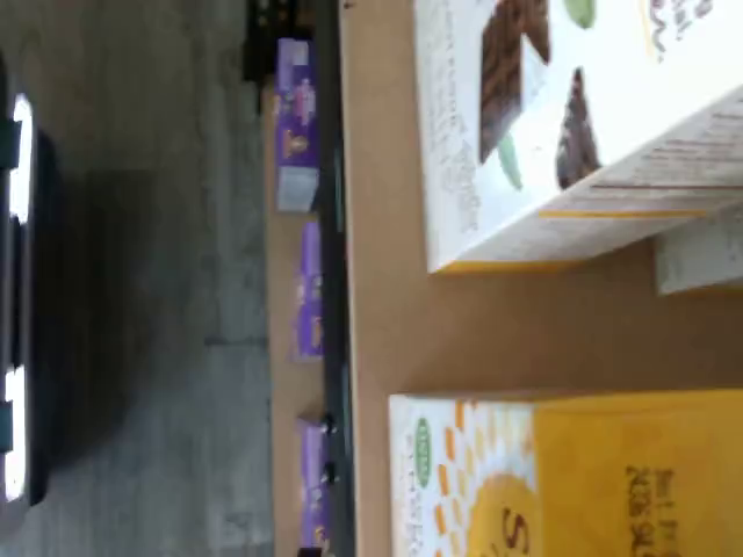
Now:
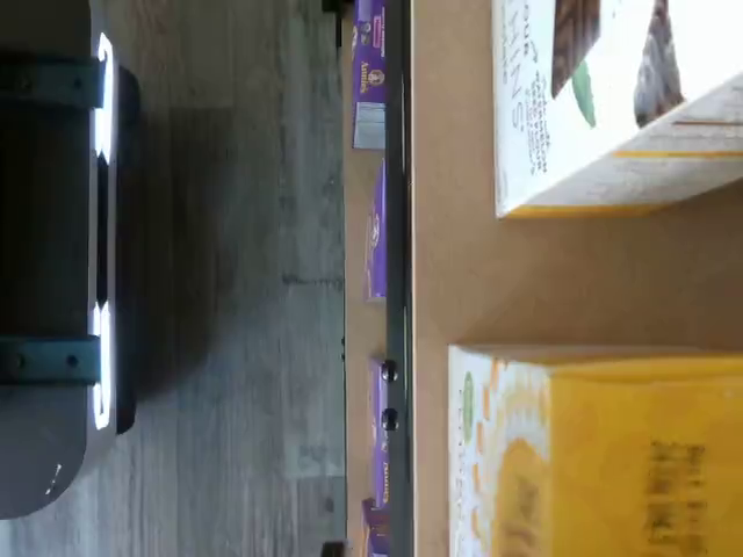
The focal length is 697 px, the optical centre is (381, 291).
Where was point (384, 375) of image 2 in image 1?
[323, 429]
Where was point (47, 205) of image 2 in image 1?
out of view
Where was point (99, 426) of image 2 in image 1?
[10, 497]
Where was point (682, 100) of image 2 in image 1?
[599, 167]
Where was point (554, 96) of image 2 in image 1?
[482, 163]
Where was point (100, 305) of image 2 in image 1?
[14, 369]
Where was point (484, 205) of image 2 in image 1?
[417, 263]
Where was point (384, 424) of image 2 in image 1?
[324, 478]
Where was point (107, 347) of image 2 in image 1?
[21, 414]
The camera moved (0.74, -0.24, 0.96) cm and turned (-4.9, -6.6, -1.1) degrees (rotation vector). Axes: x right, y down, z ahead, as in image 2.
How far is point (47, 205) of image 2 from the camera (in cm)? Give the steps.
Same point in image 1: out of view, so can't triangulate
Depth by eye: about 62.6 cm
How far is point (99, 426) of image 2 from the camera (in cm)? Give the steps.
Same point in image 1: (10, 497)
Lens distortion: small
Corrected for the turn = (10, 497) rotated by (4.9, 6.6, 1.1) degrees = (111, 419)
Parallax in x = 111 - 99 = 12 px
Pixels from centre = 111 - 381 = -270 px
Depth = (focal length * move right - pixels from centre * move ahead) / parallax = (697 * 0.74 - (-270) * 0.96) / 12 = (515.78 - (-259.2)) / 12 = 774.98 / 12 = 64.6 cm
